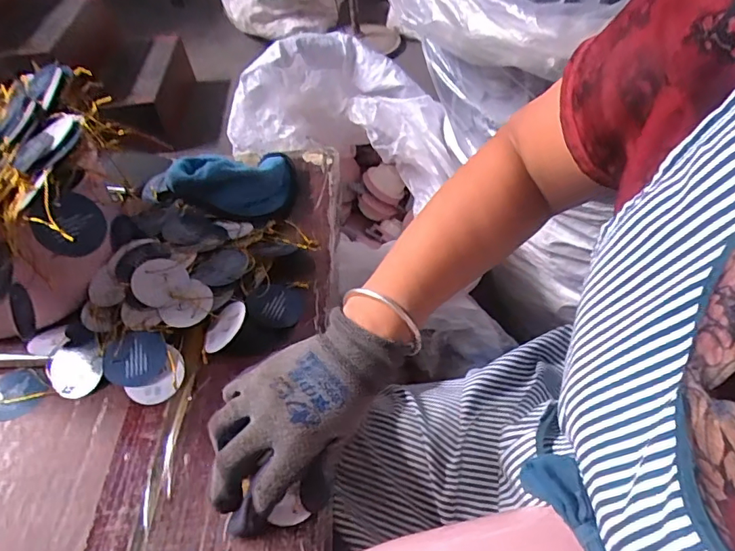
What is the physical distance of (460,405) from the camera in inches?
18.81

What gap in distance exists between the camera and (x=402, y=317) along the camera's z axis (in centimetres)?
36.0

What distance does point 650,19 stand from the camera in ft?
0.801

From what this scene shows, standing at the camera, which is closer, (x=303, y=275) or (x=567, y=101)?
(x=567, y=101)

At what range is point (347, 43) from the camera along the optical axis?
2.607 ft

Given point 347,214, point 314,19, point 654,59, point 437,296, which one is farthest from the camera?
point 314,19

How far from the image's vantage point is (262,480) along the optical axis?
1.098ft

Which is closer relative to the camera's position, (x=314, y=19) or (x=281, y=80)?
(x=281, y=80)

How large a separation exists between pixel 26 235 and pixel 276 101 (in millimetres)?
425

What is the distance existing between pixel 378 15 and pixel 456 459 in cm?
196.2

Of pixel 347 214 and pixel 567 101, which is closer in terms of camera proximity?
pixel 567 101

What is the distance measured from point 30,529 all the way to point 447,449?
1.075 ft

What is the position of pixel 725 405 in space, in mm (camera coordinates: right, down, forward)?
(118, 43, 157)

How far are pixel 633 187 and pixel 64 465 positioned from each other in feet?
1.504

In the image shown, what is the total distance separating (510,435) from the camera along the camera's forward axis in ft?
1.459

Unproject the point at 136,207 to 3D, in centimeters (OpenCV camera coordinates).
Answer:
(-26.8, -7.9, 60.0)

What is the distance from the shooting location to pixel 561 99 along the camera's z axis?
32.7 cm

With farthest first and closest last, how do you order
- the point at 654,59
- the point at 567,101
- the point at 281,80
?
1. the point at 281,80
2. the point at 567,101
3. the point at 654,59

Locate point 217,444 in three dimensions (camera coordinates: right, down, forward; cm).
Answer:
(-10.2, 11.6, 34.9)

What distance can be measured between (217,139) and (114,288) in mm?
1649

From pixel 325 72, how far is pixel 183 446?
59.4cm

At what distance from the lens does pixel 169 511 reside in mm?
381

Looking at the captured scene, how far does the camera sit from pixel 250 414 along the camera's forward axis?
346 millimetres
